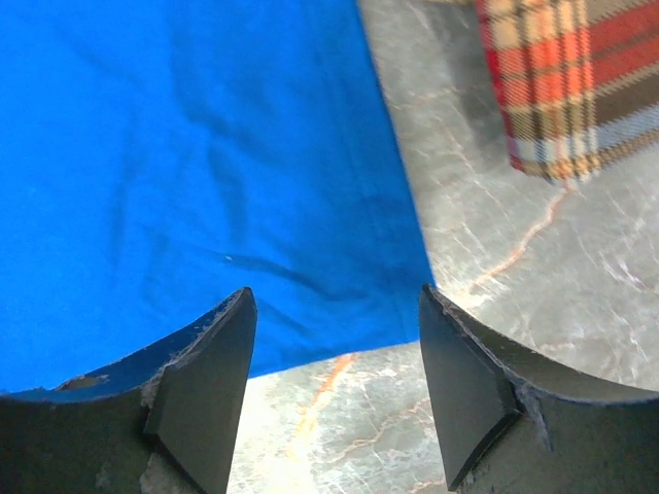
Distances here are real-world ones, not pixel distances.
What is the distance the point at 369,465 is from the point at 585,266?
0.131m

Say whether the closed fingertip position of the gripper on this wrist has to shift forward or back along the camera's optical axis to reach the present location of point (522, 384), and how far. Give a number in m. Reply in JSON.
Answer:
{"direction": "back", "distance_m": 0.078}

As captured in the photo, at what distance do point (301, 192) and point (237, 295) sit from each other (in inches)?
2.43

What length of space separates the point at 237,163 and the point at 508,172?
0.110 meters

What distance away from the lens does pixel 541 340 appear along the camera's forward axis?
0.628 feet

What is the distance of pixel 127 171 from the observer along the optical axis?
184 millimetres

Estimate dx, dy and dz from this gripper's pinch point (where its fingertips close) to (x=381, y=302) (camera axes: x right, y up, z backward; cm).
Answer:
(2.0, -0.6, -3.9)

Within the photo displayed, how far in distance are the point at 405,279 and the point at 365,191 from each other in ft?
0.132

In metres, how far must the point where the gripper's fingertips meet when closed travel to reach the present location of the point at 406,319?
0.053

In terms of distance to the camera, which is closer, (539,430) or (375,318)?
(539,430)

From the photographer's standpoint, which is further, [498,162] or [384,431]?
[384,431]

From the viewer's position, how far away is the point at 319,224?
0.604 ft

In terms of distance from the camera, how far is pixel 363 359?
0.642ft

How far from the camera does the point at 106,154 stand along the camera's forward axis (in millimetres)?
183

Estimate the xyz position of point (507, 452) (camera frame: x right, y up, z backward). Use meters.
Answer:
(0.029, -0.033, -0.071)

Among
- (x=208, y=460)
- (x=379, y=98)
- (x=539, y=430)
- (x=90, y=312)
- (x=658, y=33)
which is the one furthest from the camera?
(x=90, y=312)

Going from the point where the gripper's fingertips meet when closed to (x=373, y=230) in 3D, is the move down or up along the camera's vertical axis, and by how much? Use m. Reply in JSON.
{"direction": "up", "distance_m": 0.024}

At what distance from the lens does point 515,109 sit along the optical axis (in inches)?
5.25

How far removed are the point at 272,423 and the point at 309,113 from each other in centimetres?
13.7

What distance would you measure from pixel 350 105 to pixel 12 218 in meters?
0.149

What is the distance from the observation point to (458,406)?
0.099 metres

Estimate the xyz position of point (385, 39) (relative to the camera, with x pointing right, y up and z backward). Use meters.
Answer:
(0.022, 0.081, -0.173)

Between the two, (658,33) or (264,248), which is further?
(264,248)

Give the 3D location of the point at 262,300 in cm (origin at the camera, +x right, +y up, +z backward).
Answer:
(-2.9, -2.3, -19.1)

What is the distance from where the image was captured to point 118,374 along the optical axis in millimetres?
80

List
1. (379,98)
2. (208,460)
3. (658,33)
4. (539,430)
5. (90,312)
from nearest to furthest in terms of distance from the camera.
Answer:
(539,430) → (208,460) → (658,33) → (379,98) → (90,312)

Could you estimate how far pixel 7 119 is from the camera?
0.183m
